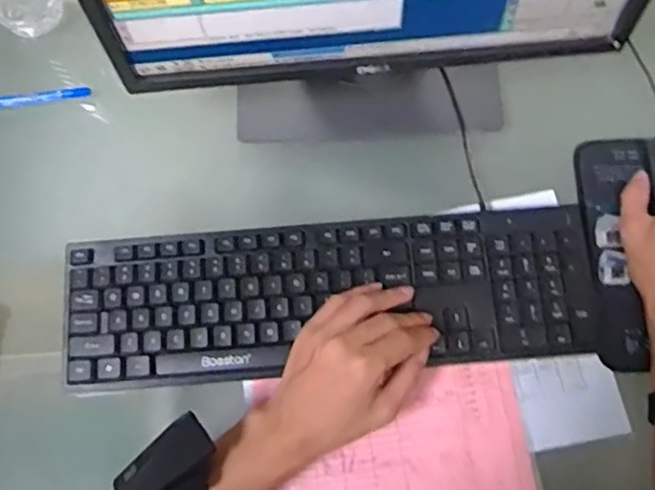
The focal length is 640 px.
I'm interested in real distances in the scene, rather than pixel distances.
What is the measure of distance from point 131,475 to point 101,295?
162mm

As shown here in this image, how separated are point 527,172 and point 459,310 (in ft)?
0.514

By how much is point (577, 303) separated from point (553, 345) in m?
0.039

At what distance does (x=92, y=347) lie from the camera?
1.712ft

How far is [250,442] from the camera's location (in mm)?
462

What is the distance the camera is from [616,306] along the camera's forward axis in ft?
1.738

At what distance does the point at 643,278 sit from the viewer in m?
0.516

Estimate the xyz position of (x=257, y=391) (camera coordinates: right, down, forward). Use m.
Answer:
(-0.057, 0.119, 0.521)

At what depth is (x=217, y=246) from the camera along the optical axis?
1.771 ft

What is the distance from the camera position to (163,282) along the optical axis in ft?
1.751

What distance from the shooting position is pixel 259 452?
0.456 metres

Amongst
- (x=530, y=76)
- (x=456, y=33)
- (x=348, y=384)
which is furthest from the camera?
(x=530, y=76)

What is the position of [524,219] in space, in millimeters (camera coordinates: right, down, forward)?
(165, -21, 537)

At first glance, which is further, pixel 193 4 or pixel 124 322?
pixel 124 322

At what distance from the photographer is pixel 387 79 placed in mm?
592

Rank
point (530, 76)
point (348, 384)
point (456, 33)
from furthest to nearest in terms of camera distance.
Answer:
point (530, 76) > point (456, 33) > point (348, 384)

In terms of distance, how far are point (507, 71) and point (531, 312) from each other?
228 millimetres

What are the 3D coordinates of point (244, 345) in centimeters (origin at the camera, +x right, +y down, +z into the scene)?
(-6.6, 8.0, 51.5)

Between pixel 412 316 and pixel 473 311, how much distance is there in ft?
0.179

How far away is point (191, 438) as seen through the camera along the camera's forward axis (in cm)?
44.5

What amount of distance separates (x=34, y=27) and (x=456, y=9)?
0.416 metres

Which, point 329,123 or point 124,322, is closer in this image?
point 124,322

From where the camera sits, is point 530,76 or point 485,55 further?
point 530,76
